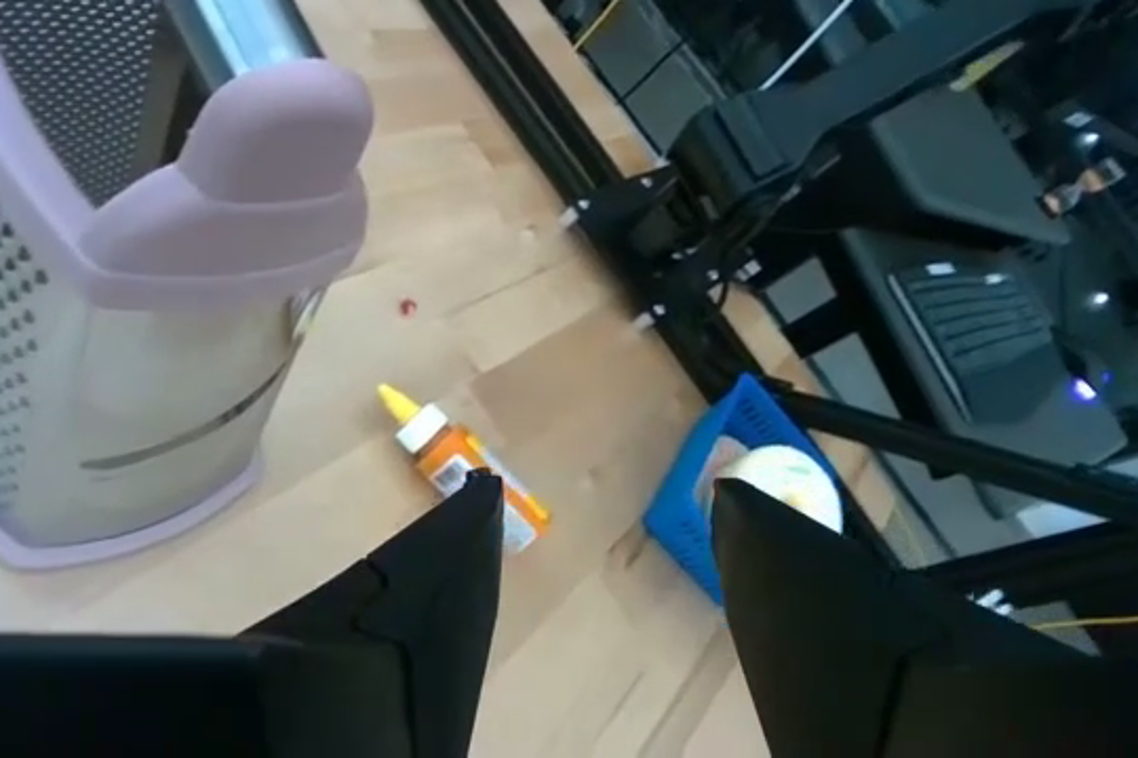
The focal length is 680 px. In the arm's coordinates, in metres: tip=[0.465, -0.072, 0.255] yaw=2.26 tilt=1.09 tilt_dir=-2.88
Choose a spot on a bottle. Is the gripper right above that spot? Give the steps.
Bottle: pixel (447, 453)
Spot straight below the gripper: (180, 710)
Offset right in the picture ≈ 0.094 m
Offset up in the picture ≈ 0.134 m
Picture right, in the arm's axes = (cos(yaw), sin(yaw)) = (cos(2.26), sin(2.26)) = (-0.636, 0.772)
Picture up, in the arm's axes = (-sin(yaw), cos(yaw)) = (-0.772, -0.636)
Move = offset right × picture right + offset up × picture up = 0.094 × (-0.636, 0.772) + 0.134 × (-0.772, -0.636) = (-0.163, -0.013) m
Target = tip + move = (0.465, -0.072) + (-0.163, -0.013) = (0.302, -0.085) m
Distance to move = √((-0.163)² + (-0.013)²) = 0.164 m
Lined up (within 0.02 m)? 0.164 ≥ 0.02, so no
